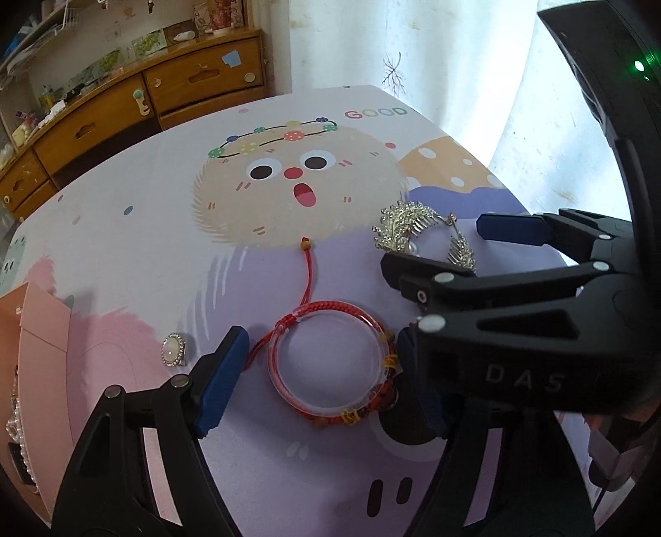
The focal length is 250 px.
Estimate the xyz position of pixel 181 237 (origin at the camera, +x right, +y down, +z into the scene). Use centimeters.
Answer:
(-9.9, -1.5, 15.7)

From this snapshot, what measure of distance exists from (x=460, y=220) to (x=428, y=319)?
0.14m

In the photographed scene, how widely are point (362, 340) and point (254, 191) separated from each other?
0.422ft

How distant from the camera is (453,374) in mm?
53

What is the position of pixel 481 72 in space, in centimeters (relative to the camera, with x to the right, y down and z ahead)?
(14.9, -17.7, 15.5)

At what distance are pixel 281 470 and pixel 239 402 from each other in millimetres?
40

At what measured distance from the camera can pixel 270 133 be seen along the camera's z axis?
0.23 m

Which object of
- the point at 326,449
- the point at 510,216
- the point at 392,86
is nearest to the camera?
the point at 326,449

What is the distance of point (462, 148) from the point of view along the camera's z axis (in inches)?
8.83

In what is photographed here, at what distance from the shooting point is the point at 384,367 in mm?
111

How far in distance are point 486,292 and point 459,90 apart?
0.25 m

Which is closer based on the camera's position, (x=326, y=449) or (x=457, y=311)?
(x=457, y=311)

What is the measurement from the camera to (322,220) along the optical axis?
164mm

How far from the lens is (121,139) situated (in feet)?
1.73

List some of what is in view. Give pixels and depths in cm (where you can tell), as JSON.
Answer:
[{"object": "comb", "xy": [403, 223], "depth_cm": 14.7}, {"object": "small oval white-stone brooch", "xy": [172, 349], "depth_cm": 11.5}, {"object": "red braided bracelet", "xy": [285, 326]}, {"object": "pink open box", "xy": [37, 331]}, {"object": "cartoon mat", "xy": [145, 231], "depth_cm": 16.0}]

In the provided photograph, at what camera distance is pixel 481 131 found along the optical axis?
0.20 m

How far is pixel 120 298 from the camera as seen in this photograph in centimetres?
13.0

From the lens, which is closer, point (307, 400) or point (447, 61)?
point (307, 400)
